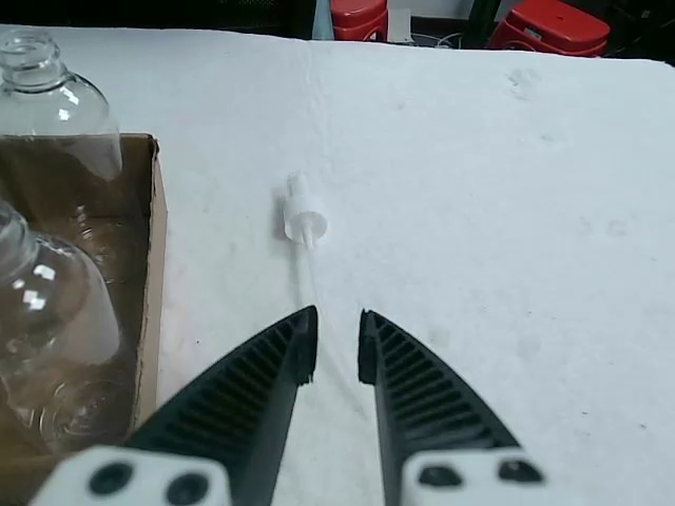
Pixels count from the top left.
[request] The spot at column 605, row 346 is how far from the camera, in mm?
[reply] Approximately 268mm
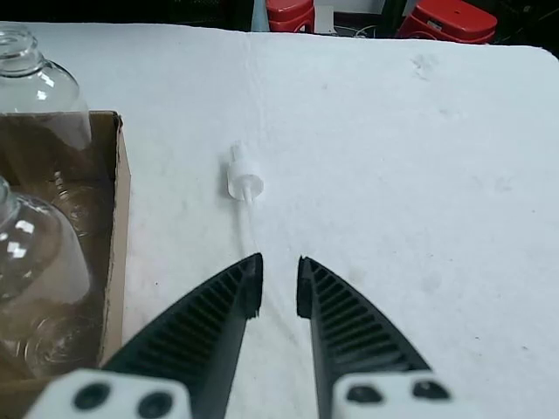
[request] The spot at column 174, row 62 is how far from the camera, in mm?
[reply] Approximately 382mm
